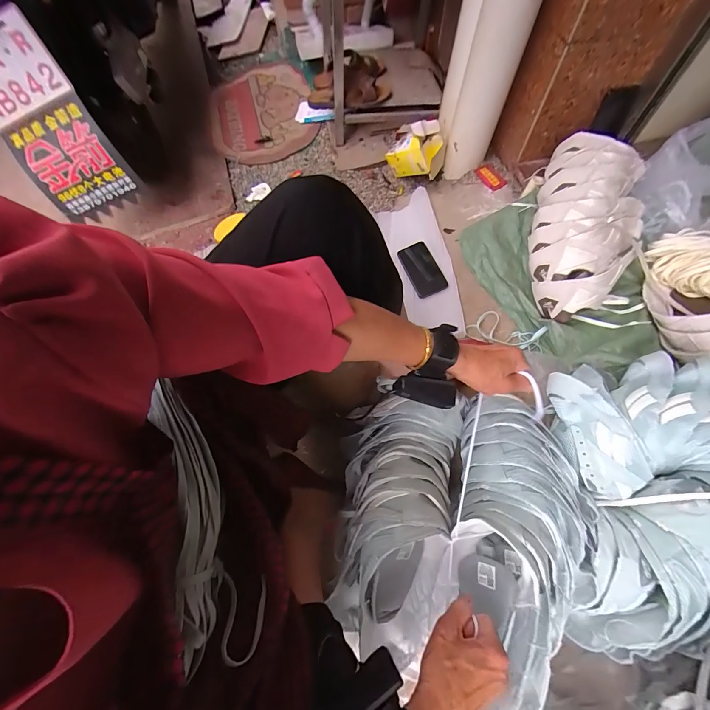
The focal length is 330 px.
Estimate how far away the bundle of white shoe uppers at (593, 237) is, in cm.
65.5
